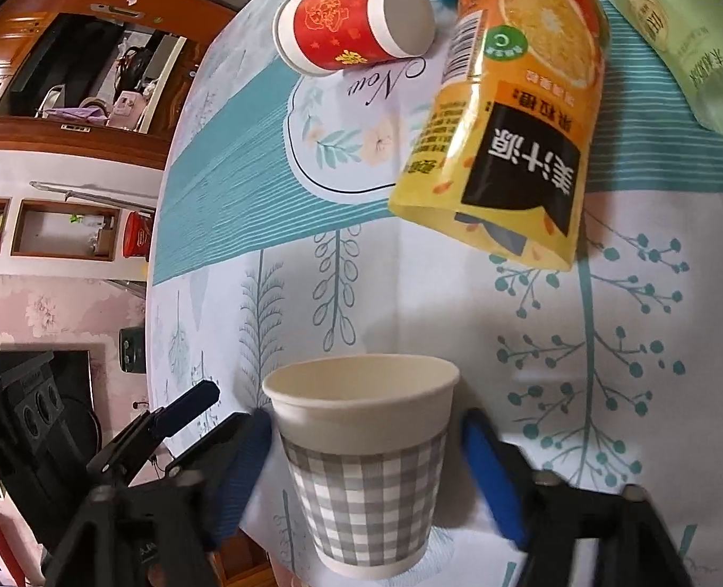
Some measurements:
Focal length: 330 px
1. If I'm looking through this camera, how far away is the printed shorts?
printed shorts not visible
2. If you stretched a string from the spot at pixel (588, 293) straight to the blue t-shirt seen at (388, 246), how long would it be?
not visible
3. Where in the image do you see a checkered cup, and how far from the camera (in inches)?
(367, 471), 3.4in
